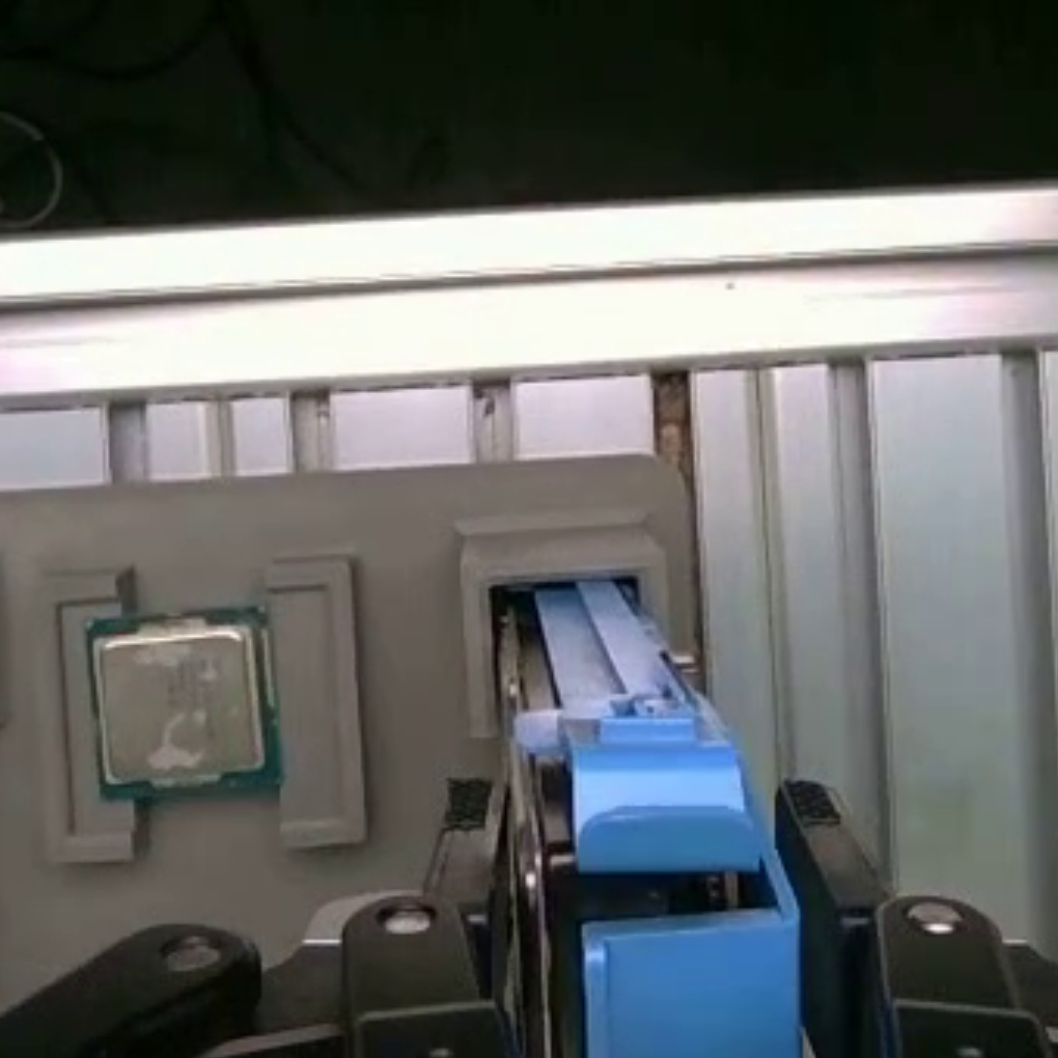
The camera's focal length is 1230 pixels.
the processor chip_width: 3.4 cm
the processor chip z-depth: 24.9 cm
